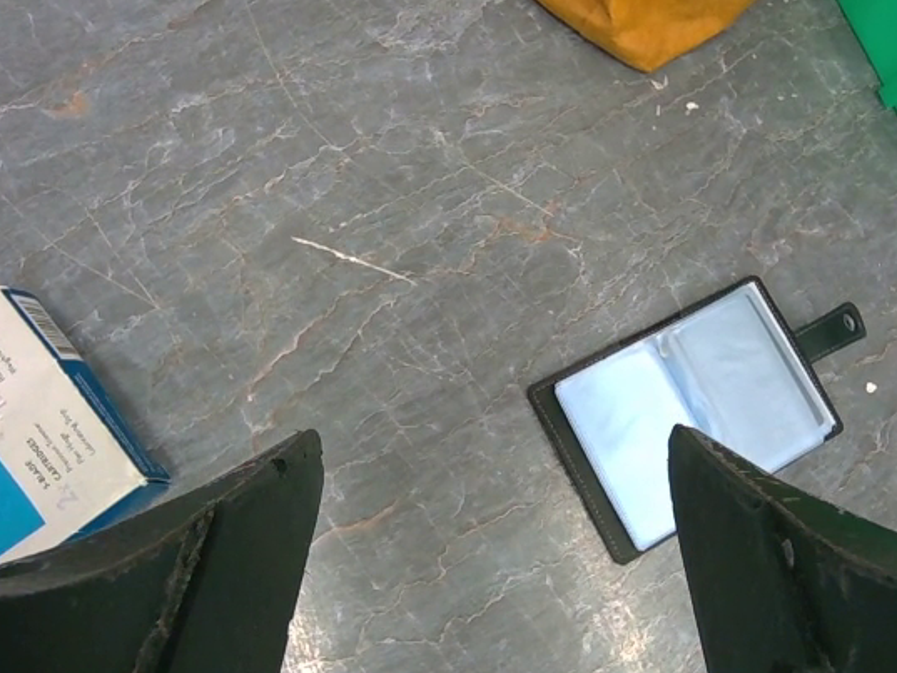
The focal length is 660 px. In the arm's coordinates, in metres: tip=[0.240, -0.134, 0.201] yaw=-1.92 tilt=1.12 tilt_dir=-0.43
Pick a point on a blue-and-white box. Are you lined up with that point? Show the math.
Blue-and-white box: pixel (25, 438)
Spot straight below the gripper: (436, 494)
Error right in the picture ≈ -0.177 m
Error up in the picture ≈ 0.019 m
Picture right, in the arm's axes = (cos(yaw), sin(yaw)) = (cos(-1.92), sin(-1.92)) = (-0.342, -0.940)
Picture up, in the arm's axes = (-sin(yaw), cos(yaw)) = (0.940, -0.342)
Move = error right × picture right + error up × picture up = -0.177 × (-0.342, -0.940) + 0.019 × (0.940, -0.342) = (0.078, 0.160) m
Goal = tip + move = (0.240, -0.134) + (0.078, 0.160) = (0.318, 0.026) m
Distance to move = √(0.078² + 0.160²) = 0.178 m
Lined up (within 0.02 m)? 0.178 ≥ 0.02, so no
